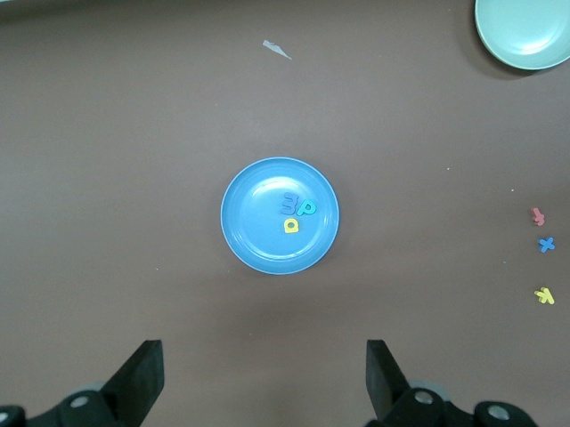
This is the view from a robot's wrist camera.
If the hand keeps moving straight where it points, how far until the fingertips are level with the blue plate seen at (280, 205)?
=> Still 434 millimetres.
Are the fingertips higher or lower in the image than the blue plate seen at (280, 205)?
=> In the image, the fingertips appear lower than the blue plate seen at (280, 205).
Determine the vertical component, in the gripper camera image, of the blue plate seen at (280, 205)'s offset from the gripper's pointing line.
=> Looks like 46 millimetres up.
